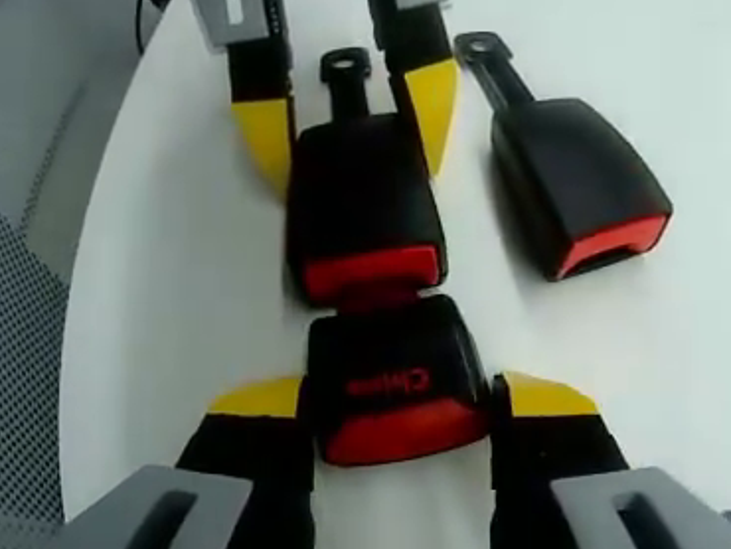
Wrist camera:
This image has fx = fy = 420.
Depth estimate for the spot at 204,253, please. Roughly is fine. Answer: ~0.17 metres
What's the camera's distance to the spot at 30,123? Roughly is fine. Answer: ~0.25 metres
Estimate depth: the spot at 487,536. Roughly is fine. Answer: ~0.11 metres
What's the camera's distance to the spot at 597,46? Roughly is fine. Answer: ~0.20 metres
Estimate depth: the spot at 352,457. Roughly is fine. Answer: ~0.11 metres
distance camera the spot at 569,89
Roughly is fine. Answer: ~0.18 metres
